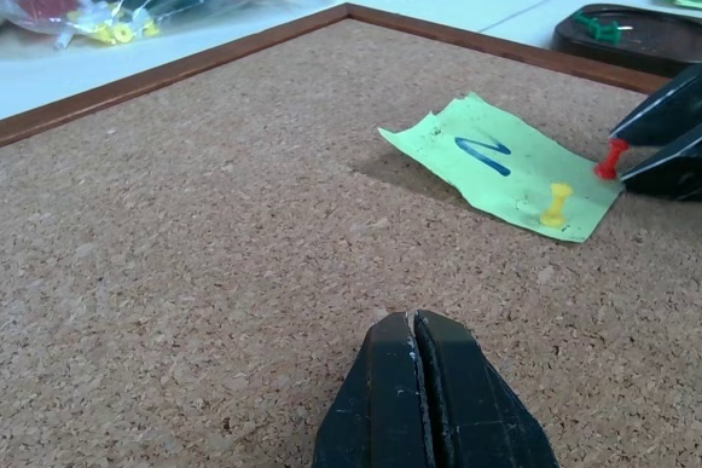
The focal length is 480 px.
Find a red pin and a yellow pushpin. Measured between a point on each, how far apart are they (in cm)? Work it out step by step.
Red pin: pixel (605, 169), depth ~ 16.5 cm
Yellow pushpin: pixel (552, 218), depth ~ 14.6 cm
Offset in the image plane ~ 3.3 cm
Depth offset = 16.5 - 14.6 = 1.9 cm
Distance = sqrt(offset in the image plane**2 + depth offset**2) = sqrt(3.3**2 + 1.9**2) = 3.8 cm
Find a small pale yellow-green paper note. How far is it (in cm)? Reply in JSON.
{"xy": [504, 166], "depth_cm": 16.6}
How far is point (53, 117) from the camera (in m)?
0.194
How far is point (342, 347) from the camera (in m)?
0.112
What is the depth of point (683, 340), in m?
0.113
